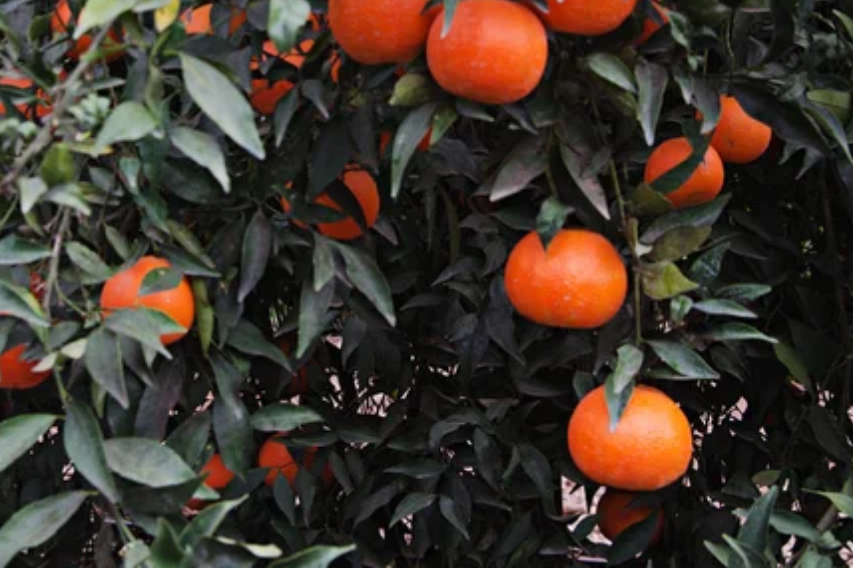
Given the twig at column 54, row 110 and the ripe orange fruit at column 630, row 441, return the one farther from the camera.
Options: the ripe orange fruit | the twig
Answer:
the ripe orange fruit
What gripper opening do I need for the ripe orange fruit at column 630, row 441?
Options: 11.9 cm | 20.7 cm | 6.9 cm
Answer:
6.9 cm
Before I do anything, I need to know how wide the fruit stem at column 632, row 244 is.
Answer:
0.4 cm
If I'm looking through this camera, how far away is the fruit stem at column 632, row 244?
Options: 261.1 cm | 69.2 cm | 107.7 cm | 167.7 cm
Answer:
107.7 cm
